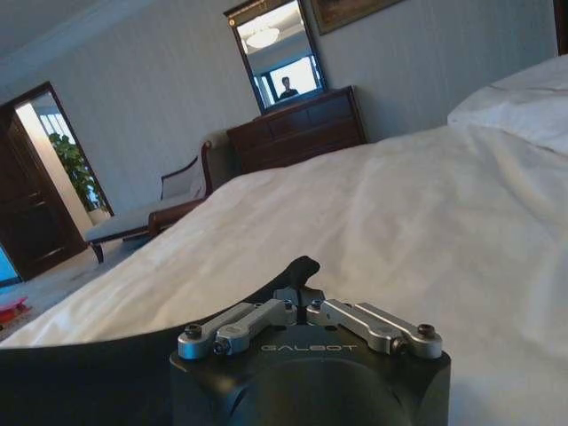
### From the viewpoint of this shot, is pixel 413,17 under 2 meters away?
no

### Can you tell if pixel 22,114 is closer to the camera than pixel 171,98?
no

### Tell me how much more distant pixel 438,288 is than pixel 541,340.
0.10 meters

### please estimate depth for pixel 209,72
3.44 meters

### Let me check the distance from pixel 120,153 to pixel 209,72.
1.47 meters

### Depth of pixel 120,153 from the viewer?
4.04 meters

